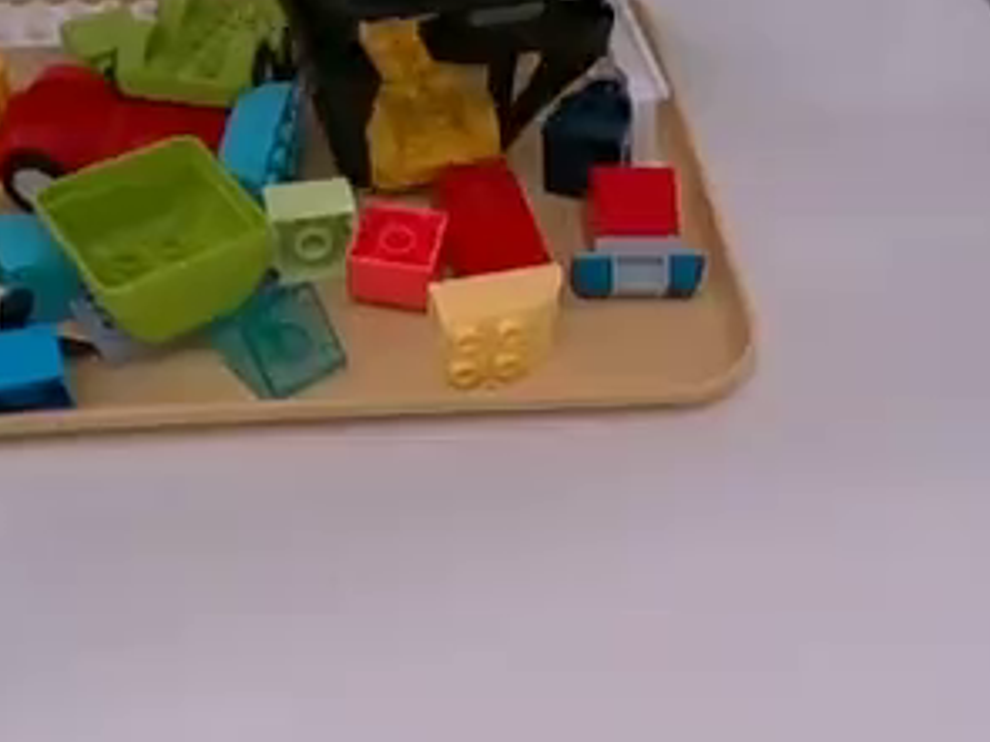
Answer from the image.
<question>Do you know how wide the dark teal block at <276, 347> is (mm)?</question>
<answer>Looks like 40 millimetres.</answer>
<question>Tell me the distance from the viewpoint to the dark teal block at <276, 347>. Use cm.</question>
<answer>The dark teal block at <276, 347> sits about 46.4 centimetres away.</answer>
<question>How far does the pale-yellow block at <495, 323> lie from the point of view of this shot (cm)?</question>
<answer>The pale-yellow block at <495, 323> sits about 45.0 centimetres away.</answer>
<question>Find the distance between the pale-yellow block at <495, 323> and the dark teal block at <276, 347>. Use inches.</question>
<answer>The distance is about 3.1 inches.</answer>
